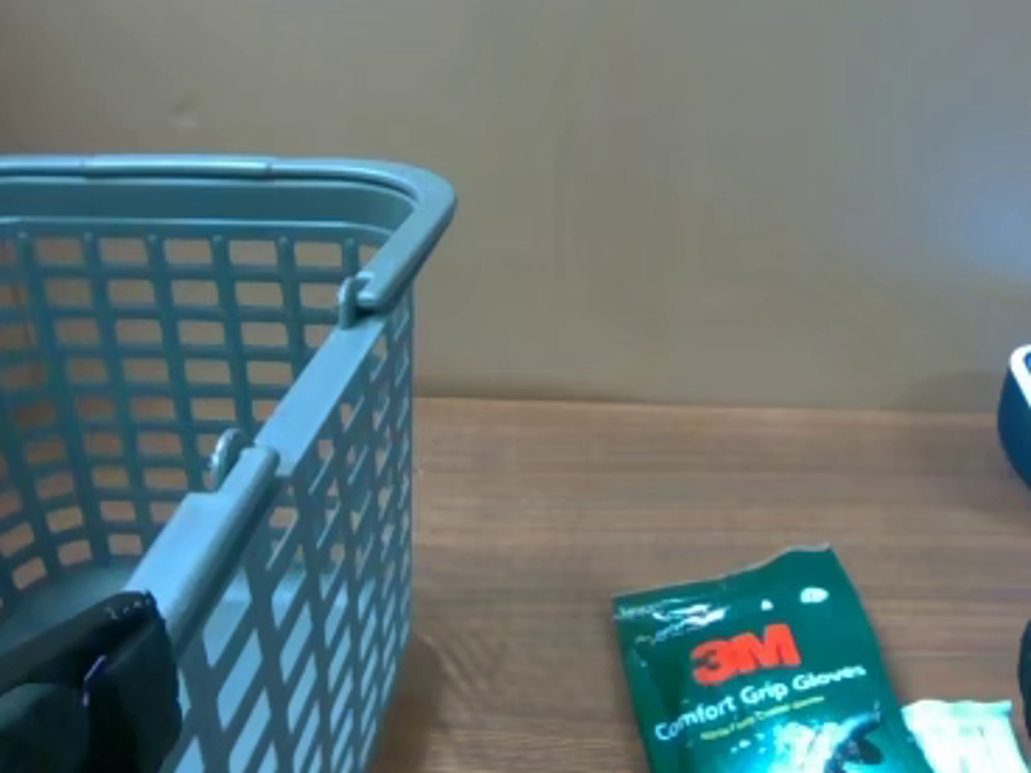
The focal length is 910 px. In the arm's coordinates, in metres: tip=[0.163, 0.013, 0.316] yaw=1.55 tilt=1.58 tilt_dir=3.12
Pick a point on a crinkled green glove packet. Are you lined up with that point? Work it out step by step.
Crinkled green glove packet: pixel (769, 721)
Spot straight below the gripper: below the image
Offset right in the image ≈ 0.081 m
Offset up in the image ≈ 0.247 m
Image right, in the arm's axes = (cos(yaw), sin(yaw)) = (cos(1.55), sin(1.55)) = (0.021, 1.000)
Image up, in the arm's axes = (-sin(yaw), cos(yaw)) = (-1.000, 0.021)
Move = offset right · image right + offset up · image up = 0.081 · (0.021, 1.000) + 0.247 · (-1.000, 0.021) = (-0.245, 0.086) m
Goal = tip + move = (0.163, 0.013) + (-0.245, 0.086) = (-0.082, 0.099) m
Length of the move = √((-0.245)² + 0.086²) = 0.260 m
Lined up (within 0.02 m)? 0.260 ≥ 0.02, so no
